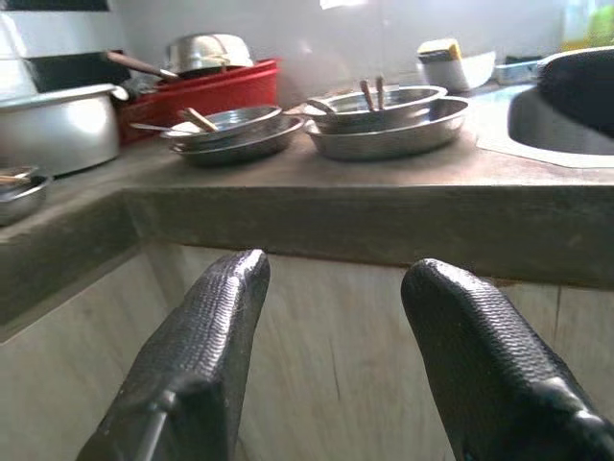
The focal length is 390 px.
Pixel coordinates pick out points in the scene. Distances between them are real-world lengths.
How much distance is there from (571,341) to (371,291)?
18.2 cm

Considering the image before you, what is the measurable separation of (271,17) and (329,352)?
2.488 ft

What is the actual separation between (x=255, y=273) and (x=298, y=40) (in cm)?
90.4

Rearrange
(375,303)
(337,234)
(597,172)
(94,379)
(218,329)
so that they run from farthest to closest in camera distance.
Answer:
(94,379) → (375,303) → (337,234) → (597,172) → (218,329)

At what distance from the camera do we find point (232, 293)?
74 mm

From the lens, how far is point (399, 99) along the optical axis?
477mm

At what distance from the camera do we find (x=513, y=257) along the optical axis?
30.5 centimetres

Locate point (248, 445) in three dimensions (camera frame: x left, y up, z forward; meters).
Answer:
(0.112, -0.396, 0.716)

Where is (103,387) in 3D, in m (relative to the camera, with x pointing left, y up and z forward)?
(0.255, -0.194, 0.478)

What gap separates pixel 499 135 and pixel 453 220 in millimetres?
149

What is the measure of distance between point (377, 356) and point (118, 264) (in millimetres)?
340

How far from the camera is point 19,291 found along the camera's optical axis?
15.54 inches

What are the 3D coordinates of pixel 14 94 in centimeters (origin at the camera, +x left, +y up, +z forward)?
(65.8, 30.3, 86.6)

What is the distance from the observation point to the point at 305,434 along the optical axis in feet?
1.997

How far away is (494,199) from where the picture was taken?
29.1 cm

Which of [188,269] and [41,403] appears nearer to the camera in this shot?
[41,403]

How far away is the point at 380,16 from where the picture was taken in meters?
0.788

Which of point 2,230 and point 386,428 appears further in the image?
point 386,428

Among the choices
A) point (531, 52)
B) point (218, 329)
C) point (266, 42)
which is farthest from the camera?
point (266, 42)

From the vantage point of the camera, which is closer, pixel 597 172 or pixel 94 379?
pixel 597 172

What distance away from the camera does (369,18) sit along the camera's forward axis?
2.620 ft

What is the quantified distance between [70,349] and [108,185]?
20.7 centimetres

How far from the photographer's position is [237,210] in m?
0.413
